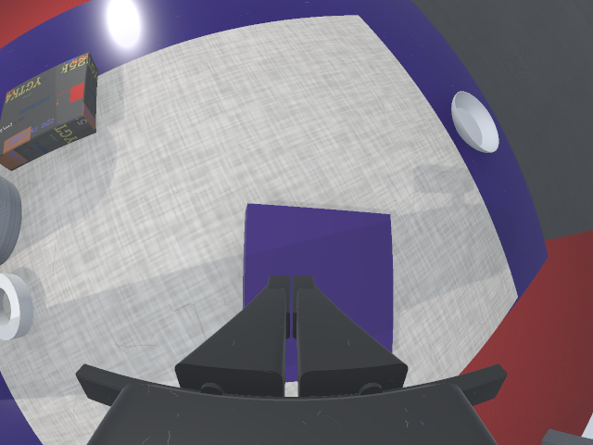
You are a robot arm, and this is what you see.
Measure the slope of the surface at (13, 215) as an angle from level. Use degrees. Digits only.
88
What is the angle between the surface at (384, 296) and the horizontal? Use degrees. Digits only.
0
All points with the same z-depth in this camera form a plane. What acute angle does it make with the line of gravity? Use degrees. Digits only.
71
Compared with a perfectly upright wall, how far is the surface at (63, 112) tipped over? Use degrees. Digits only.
90
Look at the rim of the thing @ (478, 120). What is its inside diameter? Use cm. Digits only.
8.7
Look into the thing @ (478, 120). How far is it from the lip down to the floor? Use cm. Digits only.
1.9
